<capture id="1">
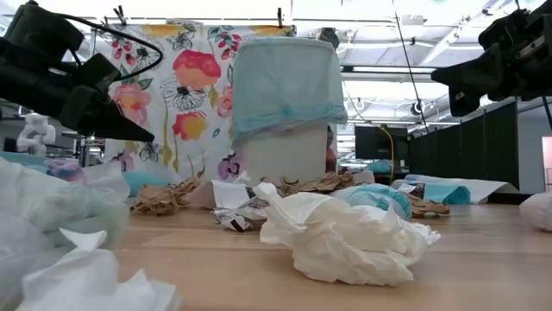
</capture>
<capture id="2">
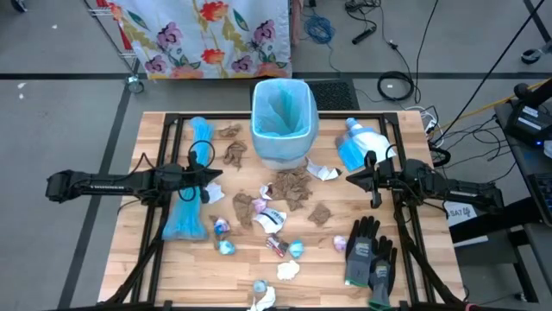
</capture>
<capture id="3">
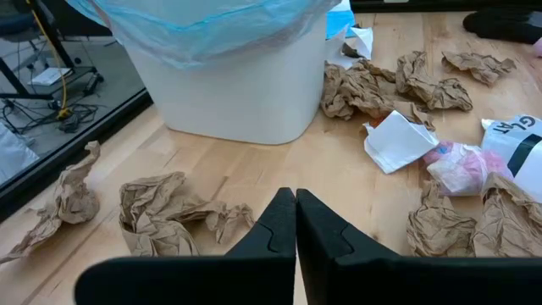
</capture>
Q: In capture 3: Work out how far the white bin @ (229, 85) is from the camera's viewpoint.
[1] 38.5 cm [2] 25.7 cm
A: 2
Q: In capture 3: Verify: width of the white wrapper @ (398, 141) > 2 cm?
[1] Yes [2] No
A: 1
